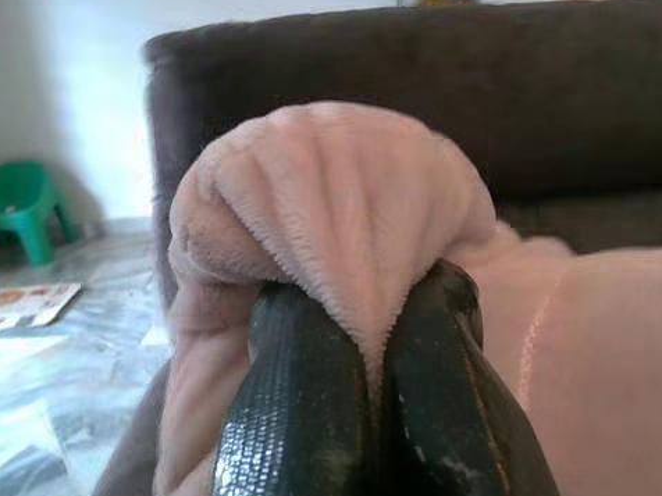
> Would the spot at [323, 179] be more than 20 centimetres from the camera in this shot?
no
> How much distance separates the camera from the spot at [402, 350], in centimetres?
about 6.6 centimetres
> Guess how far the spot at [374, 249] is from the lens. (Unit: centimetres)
about 7.7 centimetres
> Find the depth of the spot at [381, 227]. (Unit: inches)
about 3.1 inches
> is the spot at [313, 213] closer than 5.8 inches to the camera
yes
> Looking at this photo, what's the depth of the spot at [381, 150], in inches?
about 3.5 inches
